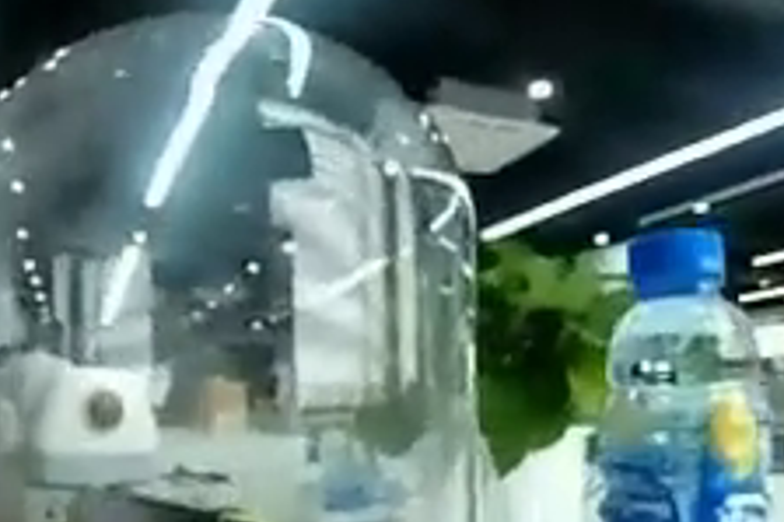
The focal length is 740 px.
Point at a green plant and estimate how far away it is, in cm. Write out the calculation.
Position in the image: (544, 348)
Opposite edges: (553, 253), (553, 443)
Apparent size = 443 - 253 = 190 px
True size ≈ 17.8 cm
Depth = focal length · true size / apparent size = 740 · 17.8 / 190 = 69.3 cm
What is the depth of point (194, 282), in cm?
16.8
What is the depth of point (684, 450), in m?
0.235
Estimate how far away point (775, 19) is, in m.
2.949
